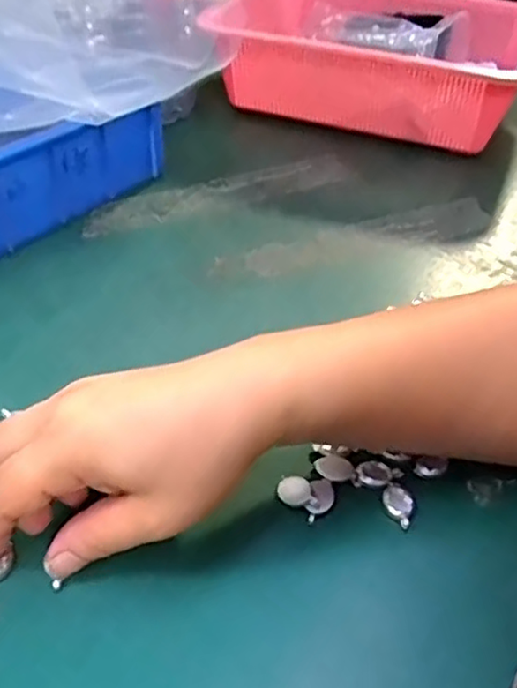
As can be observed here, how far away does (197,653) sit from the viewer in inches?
9.45

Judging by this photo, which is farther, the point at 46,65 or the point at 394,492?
the point at 46,65

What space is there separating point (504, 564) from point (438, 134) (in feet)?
1.298

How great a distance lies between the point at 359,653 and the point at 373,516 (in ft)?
0.210

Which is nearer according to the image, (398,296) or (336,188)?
(398,296)

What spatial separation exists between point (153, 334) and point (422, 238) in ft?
0.690

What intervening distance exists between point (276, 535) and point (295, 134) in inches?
16.60

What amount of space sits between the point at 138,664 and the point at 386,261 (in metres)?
0.306

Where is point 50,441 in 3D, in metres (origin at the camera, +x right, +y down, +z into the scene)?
(-0.075, 0.035, 0.229)

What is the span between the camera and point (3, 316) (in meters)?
0.387

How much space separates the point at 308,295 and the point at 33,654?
0.838ft

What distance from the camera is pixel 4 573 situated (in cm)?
26.0

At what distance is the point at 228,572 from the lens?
26.6 centimetres

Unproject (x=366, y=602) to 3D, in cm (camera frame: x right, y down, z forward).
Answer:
(4.4, 10.5, 25.9)

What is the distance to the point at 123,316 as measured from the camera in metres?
0.401

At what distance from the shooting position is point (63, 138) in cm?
42.5

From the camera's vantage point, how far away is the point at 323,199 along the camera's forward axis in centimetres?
51.0

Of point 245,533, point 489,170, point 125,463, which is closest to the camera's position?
point 125,463

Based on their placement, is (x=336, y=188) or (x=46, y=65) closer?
(x=336, y=188)

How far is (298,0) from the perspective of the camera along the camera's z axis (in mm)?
680

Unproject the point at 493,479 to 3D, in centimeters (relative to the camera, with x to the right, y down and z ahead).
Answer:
(11.4, 6.6, 31.1)

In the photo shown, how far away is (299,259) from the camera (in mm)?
441

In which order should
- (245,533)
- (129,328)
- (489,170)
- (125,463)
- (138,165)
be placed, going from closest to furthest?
1. (125,463)
2. (245,533)
3. (129,328)
4. (138,165)
5. (489,170)
